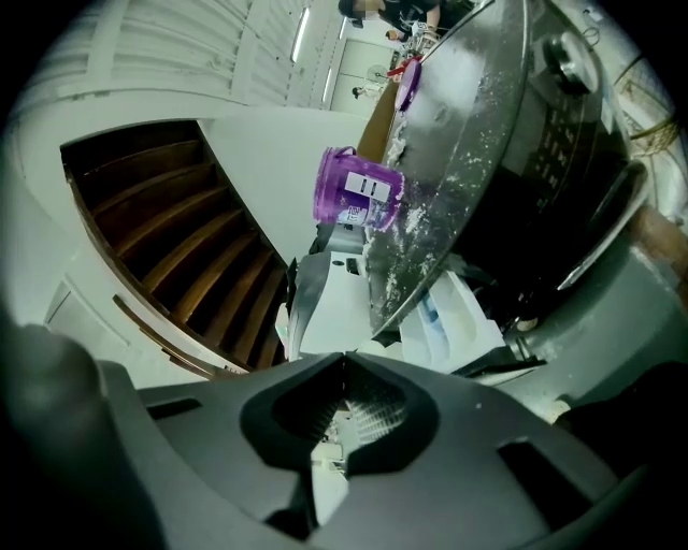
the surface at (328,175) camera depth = 26.1 centimeters
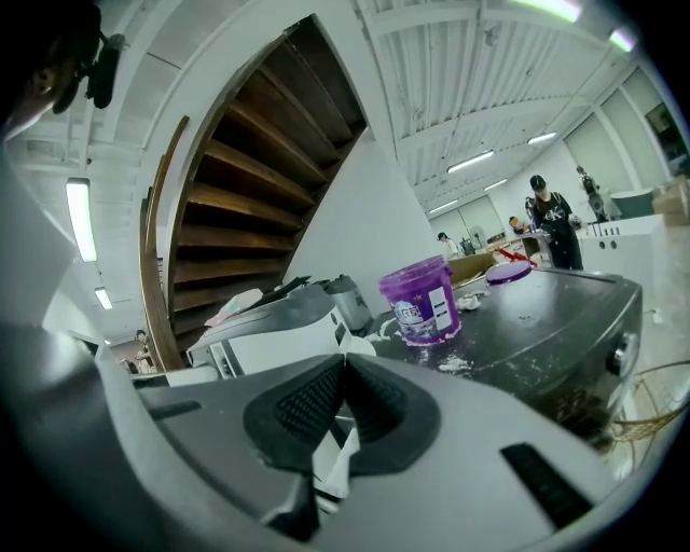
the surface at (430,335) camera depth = 29.8 centimeters
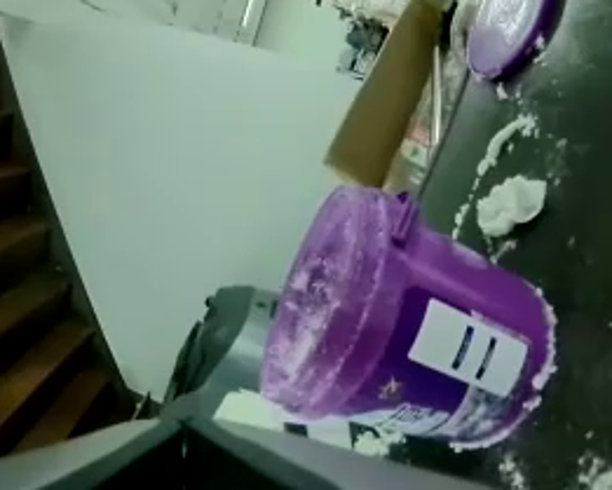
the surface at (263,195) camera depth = 140.9 centimeters
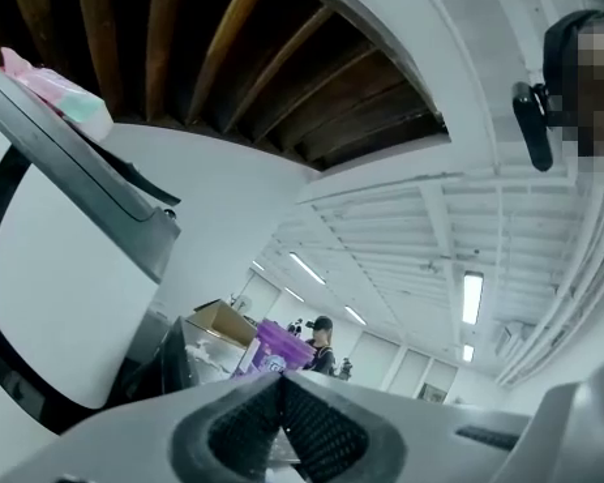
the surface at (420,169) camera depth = 131.6 centimeters
